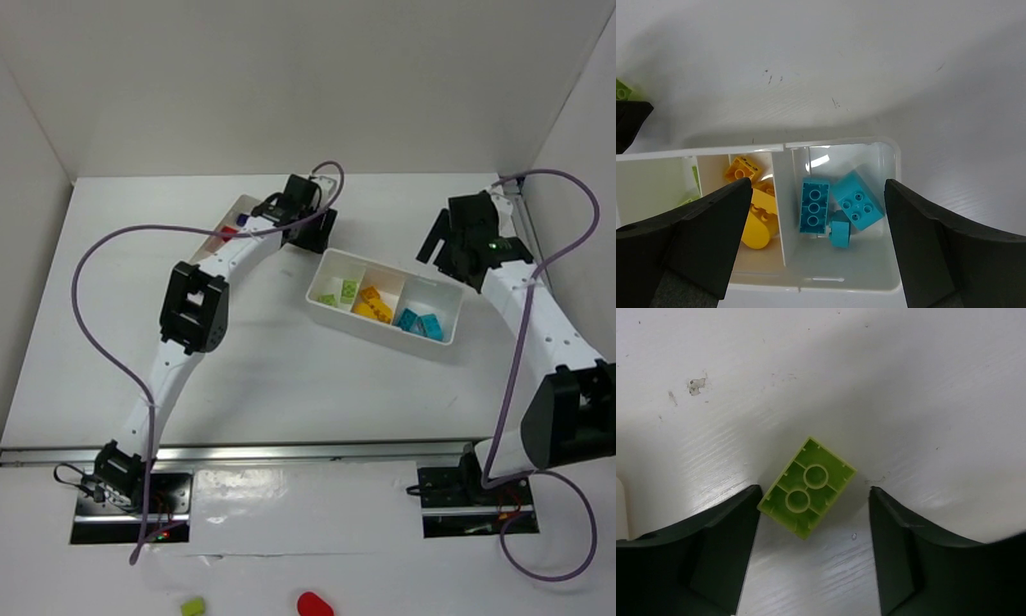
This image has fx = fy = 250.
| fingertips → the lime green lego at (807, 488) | 1.6 cm |
